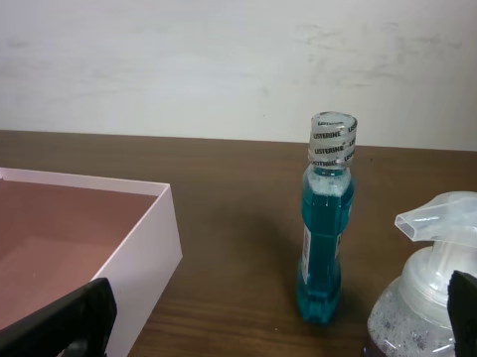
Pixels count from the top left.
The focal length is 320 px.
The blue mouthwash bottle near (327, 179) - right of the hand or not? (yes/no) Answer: Yes
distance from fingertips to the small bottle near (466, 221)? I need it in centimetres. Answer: 9.7 centimeters
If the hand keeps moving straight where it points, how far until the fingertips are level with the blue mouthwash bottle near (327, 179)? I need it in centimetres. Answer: 12.5 centimeters
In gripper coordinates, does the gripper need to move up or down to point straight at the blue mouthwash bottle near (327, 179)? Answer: Down
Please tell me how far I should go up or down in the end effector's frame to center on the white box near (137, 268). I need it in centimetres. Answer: Down 10.1 centimeters
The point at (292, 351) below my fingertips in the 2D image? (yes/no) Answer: Yes
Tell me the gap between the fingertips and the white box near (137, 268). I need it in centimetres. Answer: 19.6 centimeters
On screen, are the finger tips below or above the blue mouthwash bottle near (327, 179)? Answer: Below
